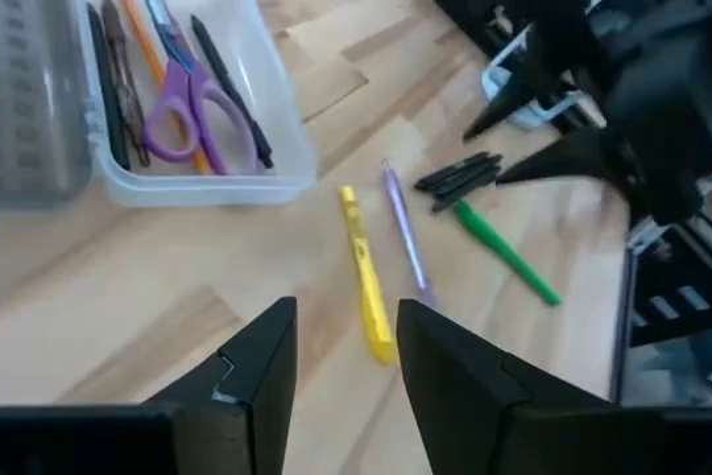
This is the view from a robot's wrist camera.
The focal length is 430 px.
Operator: To widen the gap between the scissors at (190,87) and the purple pen at (389,176) by moving only the purple pen at (389,176), should it be shoved right or left in the image?
Robot: Right.
Operator: If a robot told to pick up whichever of the scissors or the yellow pencil at (375,317) is on the left grabbed the wrong one, which did it grab?
Robot: The yellow pencil.
Operator: To pan the camera from the purple pen at (389,176) toward the orange pencil at (198,158), which way should it not turn, left or right?
Robot: Right.
